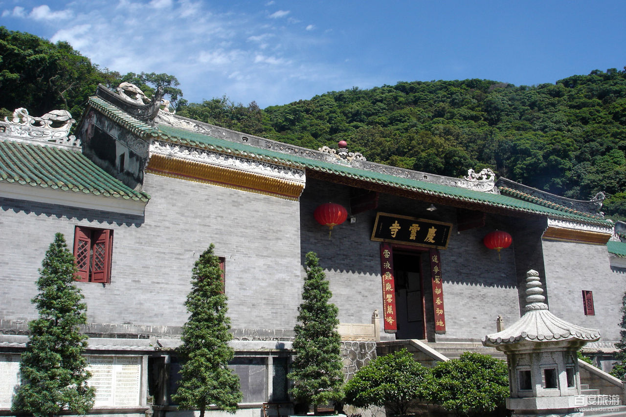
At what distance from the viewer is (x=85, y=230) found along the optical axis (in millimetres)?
9523

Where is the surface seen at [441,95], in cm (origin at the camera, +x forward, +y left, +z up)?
(4912, -1030, 906)

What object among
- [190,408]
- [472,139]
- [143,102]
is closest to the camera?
[190,408]

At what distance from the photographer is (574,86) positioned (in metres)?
47.4

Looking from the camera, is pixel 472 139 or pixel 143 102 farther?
pixel 472 139

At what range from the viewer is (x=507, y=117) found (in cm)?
4309

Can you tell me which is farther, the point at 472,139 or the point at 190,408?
the point at 472,139

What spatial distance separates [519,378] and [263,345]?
4145 millimetres

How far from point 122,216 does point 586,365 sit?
30.0 feet

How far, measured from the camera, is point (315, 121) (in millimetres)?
42375

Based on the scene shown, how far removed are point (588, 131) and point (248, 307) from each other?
33.5 m

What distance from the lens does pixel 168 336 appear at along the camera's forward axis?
31.7 feet

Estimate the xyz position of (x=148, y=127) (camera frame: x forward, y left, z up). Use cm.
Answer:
(1048, 281, 139)

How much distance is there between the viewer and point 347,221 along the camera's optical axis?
1395 centimetres

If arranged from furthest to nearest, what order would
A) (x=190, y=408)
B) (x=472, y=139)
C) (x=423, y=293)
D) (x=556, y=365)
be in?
(x=472, y=139), (x=423, y=293), (x=190, y=408), (x=556, y=365)

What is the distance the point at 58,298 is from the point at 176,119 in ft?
21.2

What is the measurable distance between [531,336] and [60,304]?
5452 mm

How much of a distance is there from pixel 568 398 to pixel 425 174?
30.7 ft

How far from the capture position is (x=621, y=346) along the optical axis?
559 inches

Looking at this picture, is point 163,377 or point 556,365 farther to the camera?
point 163,377

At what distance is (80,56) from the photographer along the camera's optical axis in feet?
115

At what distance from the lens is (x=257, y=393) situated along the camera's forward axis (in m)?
9.55

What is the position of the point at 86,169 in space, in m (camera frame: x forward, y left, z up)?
(10.99, 4.07, 0.70)
